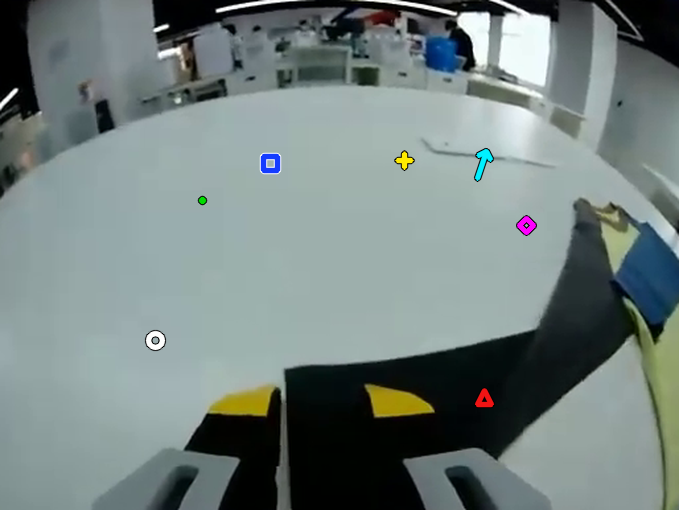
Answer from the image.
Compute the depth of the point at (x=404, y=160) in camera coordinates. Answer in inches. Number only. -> 13.0
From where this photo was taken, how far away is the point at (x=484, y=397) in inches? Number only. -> 5.1
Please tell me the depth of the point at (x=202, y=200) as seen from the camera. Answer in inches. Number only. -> 10.5
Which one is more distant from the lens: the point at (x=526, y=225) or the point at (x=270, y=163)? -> point at (x=270, y=163)
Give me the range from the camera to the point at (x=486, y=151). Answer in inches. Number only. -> 14.9
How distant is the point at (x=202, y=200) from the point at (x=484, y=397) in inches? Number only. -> 11.7
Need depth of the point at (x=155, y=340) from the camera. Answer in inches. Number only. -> 5.7
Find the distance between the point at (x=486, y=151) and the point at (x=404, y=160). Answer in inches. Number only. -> 6.5
